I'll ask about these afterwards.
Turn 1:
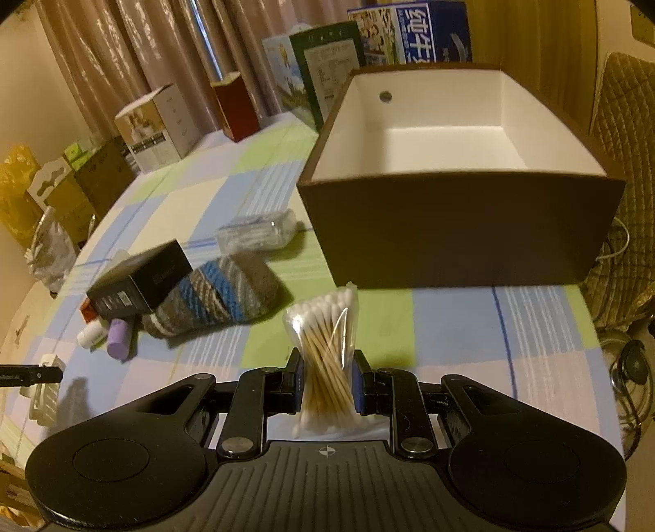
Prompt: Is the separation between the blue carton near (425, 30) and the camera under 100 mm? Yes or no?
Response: No

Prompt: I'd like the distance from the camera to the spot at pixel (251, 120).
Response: The camera is 583 mm from the spot at pixel (251, 120).

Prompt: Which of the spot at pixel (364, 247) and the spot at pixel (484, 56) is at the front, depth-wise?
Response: Pretty sure it's the spot at pixel (364, 247).

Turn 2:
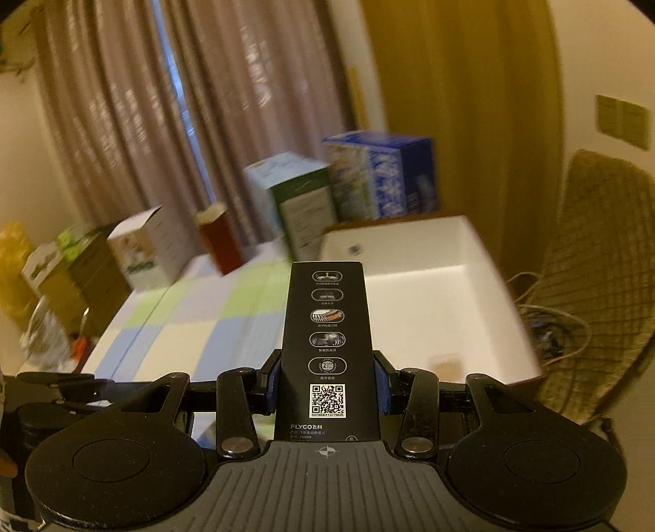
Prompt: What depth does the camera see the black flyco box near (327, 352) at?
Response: Looks like 121 mm.

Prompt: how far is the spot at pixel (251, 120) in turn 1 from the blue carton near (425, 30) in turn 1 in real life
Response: Straight line: 402 mm.

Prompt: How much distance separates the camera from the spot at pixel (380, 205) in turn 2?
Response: Roughly 593 mm.

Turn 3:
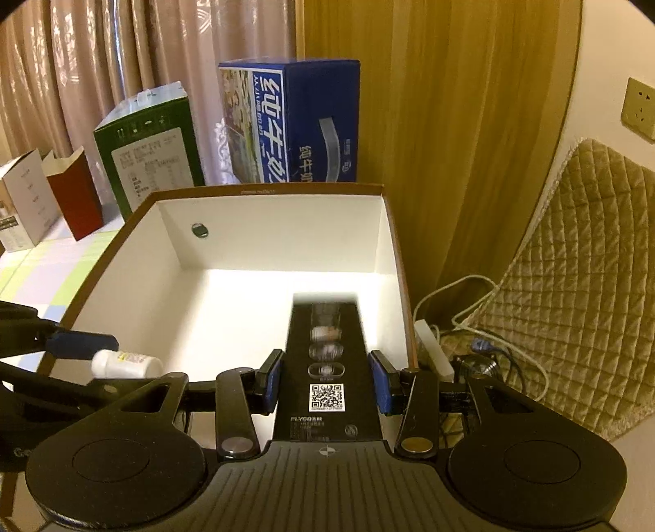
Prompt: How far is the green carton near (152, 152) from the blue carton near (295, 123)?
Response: Around 181 mm.

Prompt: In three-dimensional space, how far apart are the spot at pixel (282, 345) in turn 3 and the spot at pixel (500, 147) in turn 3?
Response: Straight line: 506 mm.

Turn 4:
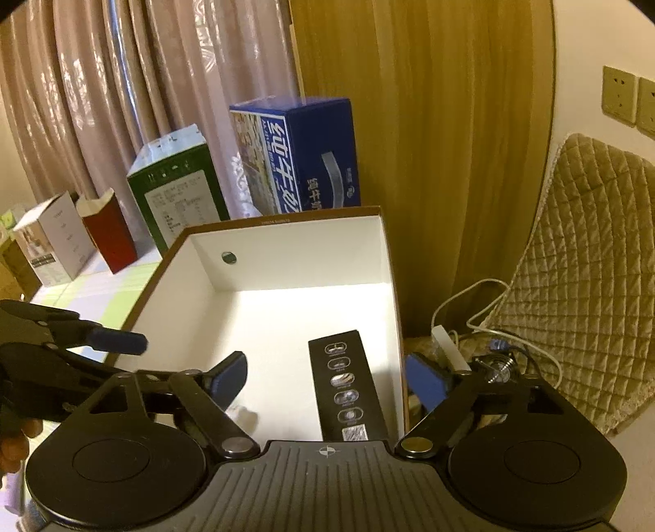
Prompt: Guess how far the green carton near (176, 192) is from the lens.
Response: Depth: 380 mm.

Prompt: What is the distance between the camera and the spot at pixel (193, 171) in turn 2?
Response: Approximately 1402 mm.

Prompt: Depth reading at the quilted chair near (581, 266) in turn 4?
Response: About 382 mm.

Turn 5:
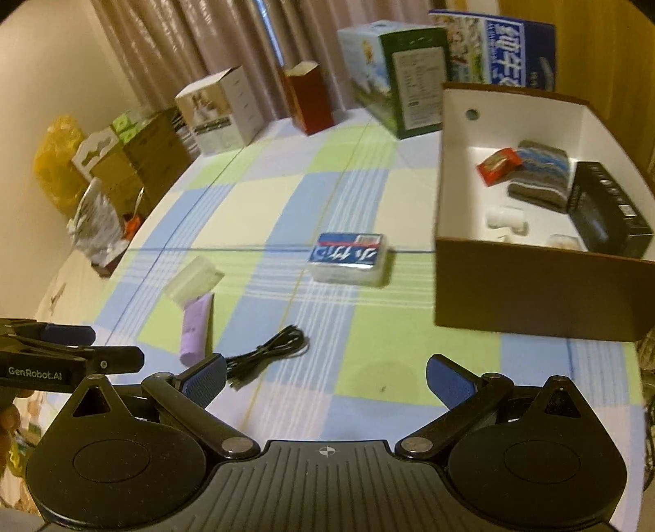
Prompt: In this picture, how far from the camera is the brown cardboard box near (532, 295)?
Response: 195 mm from the camera.

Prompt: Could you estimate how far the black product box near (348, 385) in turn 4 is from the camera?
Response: About 213 mm from the camera.

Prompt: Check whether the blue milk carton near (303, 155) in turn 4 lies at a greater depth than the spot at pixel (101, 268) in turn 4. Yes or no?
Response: No

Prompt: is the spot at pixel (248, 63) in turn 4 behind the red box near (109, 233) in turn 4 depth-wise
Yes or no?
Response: Yes

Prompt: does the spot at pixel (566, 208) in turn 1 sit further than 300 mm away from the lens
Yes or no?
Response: No

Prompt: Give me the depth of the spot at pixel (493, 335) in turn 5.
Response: Looks like 251 mm.

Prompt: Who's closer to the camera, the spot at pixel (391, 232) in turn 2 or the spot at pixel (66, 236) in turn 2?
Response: That's the spot at pixel (391, 232) in turn 2.

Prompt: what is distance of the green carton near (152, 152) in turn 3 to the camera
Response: 301 mm, roughly.

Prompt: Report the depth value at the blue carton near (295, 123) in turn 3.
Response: I'd estimate 275 mm.

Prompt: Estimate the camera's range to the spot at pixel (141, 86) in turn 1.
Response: Close to 1164 mm.

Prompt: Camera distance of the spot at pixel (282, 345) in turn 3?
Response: The camera is 287 mm from the spot at pixel (282, 345) in turn 3.

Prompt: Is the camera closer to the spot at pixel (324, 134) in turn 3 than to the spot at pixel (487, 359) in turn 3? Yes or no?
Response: Yes

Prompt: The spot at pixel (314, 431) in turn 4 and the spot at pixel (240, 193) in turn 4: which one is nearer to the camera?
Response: It's the spot at pixel (314, 431) in turn 4.

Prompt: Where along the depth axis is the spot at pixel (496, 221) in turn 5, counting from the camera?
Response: About 311 mm.

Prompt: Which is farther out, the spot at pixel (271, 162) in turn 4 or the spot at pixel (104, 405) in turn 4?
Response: The farther one is the spot at pixel (271, 162) in turn 4.

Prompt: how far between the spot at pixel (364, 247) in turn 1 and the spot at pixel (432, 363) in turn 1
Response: 101 mm or so.

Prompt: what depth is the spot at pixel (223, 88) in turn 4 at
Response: Close to 1027 mm.

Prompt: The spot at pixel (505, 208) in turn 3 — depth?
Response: Around 556 mm.

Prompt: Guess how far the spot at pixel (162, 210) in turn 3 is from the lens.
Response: I'd estimate 292 mm.

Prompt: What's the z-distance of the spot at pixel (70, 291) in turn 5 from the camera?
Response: Depth: 1053 mm.

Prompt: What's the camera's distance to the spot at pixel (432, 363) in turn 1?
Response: Somewhere near 214 mm.

